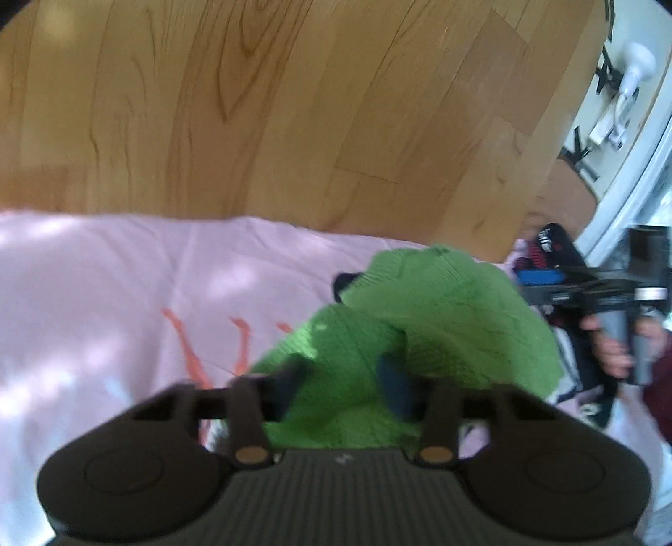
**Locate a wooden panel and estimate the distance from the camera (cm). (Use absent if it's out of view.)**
(273, 105), 27.3 cm

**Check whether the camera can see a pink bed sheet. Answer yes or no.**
yes

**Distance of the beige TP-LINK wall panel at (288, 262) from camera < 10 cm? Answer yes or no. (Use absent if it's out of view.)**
absent

